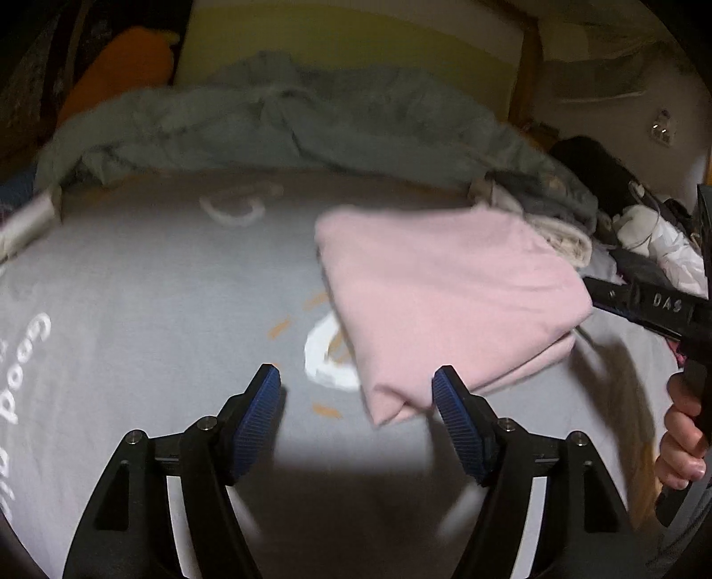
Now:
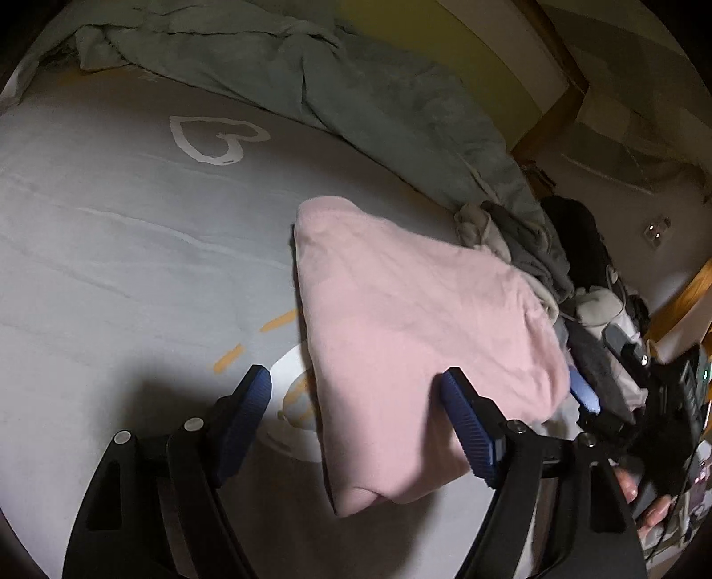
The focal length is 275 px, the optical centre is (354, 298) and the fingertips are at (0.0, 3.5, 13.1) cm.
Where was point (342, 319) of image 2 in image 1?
[360, 290]
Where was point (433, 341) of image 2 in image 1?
[441, 284]
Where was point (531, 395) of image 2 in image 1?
[547, 307]
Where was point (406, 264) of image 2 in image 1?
[409, 237]
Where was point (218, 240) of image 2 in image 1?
[259, 267]
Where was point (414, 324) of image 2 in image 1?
[422, 277]
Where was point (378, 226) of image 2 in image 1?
[380, 218]
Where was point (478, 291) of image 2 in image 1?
[479, 239]
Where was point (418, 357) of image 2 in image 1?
[430, 298]
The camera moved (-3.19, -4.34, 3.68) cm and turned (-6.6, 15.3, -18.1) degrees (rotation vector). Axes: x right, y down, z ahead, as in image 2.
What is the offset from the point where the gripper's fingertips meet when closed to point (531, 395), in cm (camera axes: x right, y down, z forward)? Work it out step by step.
In image 1: (547, 307)
Lens distortion: too large to triangulate
Estimated depth ≈ 13.8 cm
Right of the camera ≈ 11.2 cm
Down from the camera ≈ 6.1 cm
From the fingertips = (right, down, depth) − fingertips = (11.2, 6.1, 13.8) − (0.0, 3.5, 13.1) = (11.2, 2.6, 0.7) cm
Is that point where the fingertips would close? no
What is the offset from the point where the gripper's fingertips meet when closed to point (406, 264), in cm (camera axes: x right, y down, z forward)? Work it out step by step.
In image 1: (409, 237)
Lens distortion: small
With the camera's turn undone = (409, 237) rotated by (6.6, -15.3, 18.1) degrees = (358, 214)
Disparity in y = 214 − 264 = -50 px
Pixels from centre = 214 − 298 = -84 px
Depth = (focal length × move down − pixels from centre × move ahead) / disparity = (275 × (-4.34) − (-84) × 3.68) / (-50) = (-1193.5 − (-309.12)) / (-50) = -884.38 / (-50) = 17.7 cm
Right of the camera = (x − centre x) × depth / focal length = (406 − 354) × 17.7 / 275 = 3.3 cm
Down from the camera = (y − centre y) × depth / focal length = (264 − 298) × 17.7 / 275 = -2.2 cm
From the fingertips = (right, down, depth) − fingertips = (3.3, -2.2, 17.7) − (0.0, 3.5, 13.1) = (3.3, -5.7, 4.6) cm
Is that point where the fingertips would close? no
